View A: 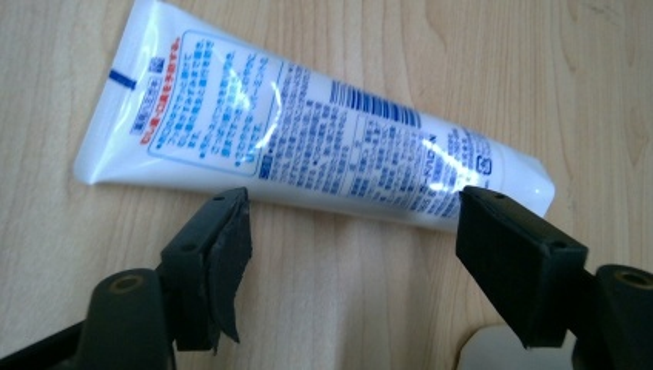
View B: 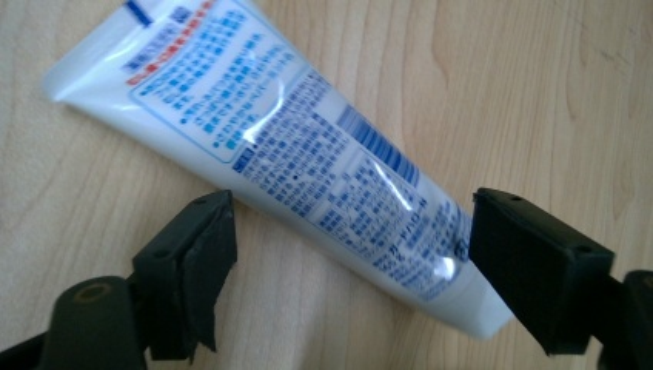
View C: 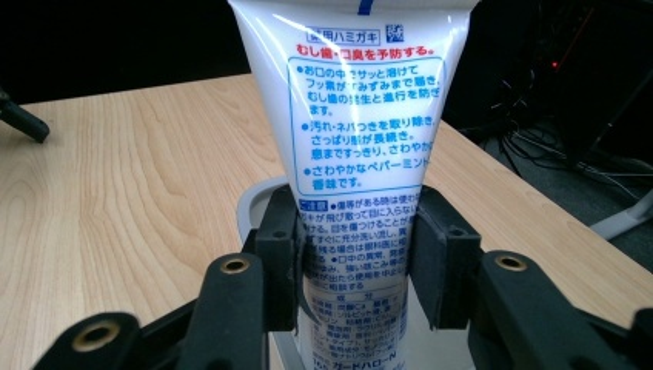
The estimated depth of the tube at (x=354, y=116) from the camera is 3.1 inches.
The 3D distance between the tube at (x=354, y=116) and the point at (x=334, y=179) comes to 0.6 inches.
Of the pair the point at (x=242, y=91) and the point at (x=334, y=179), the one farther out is the point at (x=242, y=91).
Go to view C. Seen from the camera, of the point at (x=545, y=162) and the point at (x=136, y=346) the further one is the point at (x=545, y=162).
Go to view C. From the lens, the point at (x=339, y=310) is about 3.6 inches away.
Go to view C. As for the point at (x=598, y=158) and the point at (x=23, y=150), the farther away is the point at (x=598, y=158).
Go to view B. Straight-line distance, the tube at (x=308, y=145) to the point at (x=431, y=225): 1.9 inches.
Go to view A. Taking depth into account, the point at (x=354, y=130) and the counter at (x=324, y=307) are 2.7 inches apart.
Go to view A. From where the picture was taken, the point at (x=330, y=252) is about 5.2 inches away.
